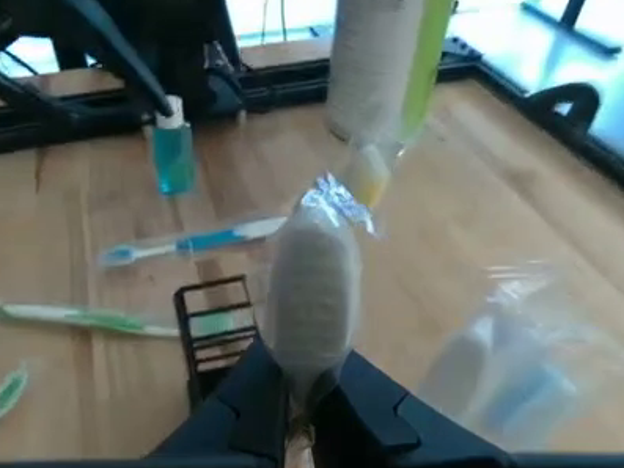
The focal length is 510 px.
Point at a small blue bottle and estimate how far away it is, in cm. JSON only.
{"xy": [175, 165], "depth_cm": 46.9}
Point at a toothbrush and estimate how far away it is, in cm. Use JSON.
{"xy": [120, 255], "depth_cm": 42.4}
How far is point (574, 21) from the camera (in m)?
2.83
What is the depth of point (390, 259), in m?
0.42
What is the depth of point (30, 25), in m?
0.24
